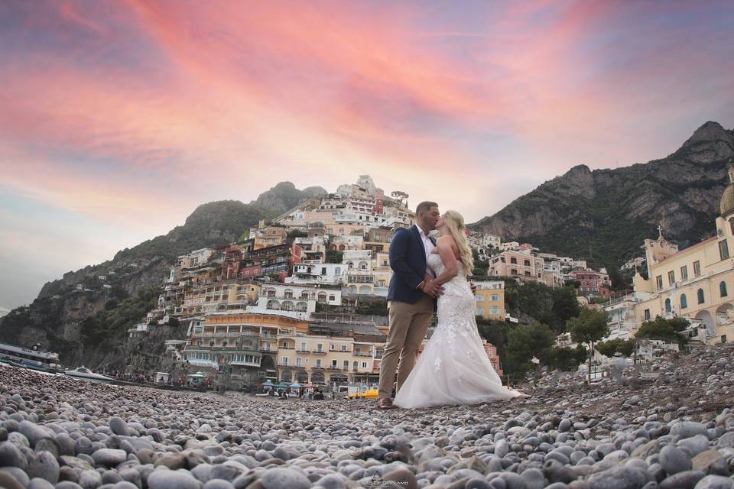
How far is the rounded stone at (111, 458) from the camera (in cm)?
234.9
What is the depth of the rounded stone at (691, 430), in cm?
252.1
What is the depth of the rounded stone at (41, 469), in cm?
192.0
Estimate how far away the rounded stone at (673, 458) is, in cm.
188.4
